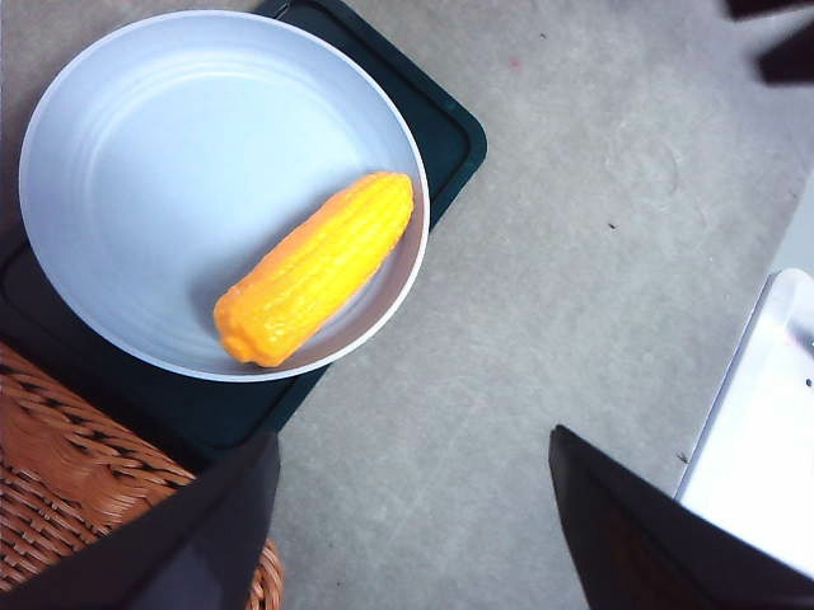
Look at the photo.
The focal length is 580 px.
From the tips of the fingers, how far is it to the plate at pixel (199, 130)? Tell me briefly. 26.9cm, roughly.
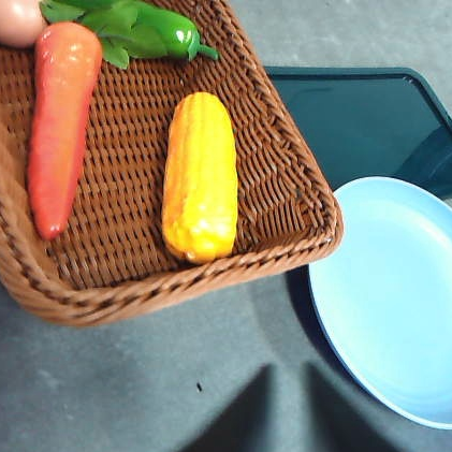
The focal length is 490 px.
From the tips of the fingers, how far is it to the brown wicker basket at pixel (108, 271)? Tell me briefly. 19.2cm, roughly.
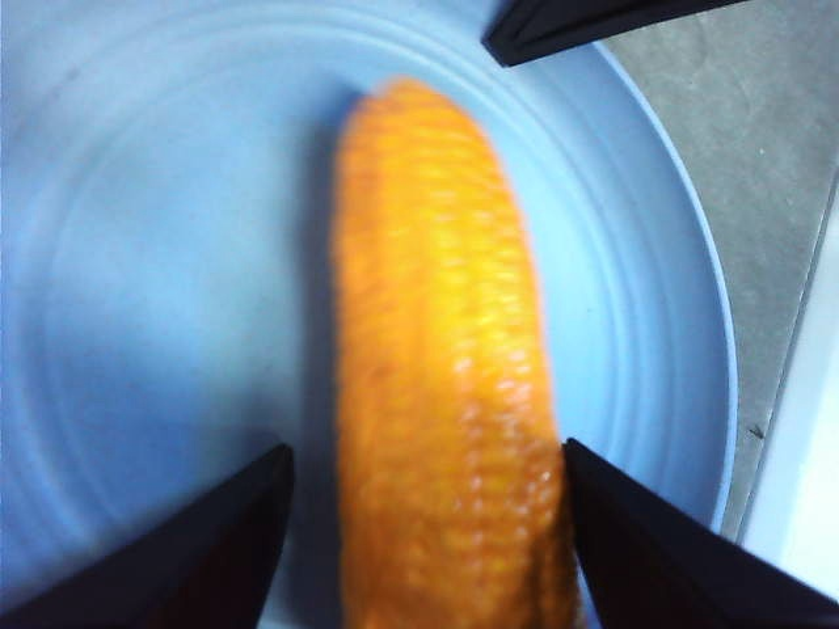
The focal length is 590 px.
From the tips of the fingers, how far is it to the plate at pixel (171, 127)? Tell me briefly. 9.6cm, roughly.
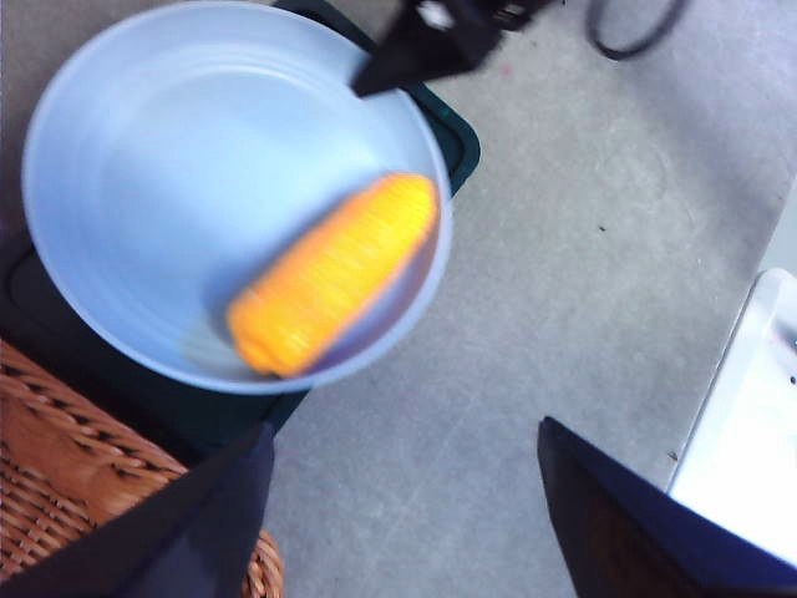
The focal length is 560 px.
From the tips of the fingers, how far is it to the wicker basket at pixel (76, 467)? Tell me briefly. 18.2cm, roughly.
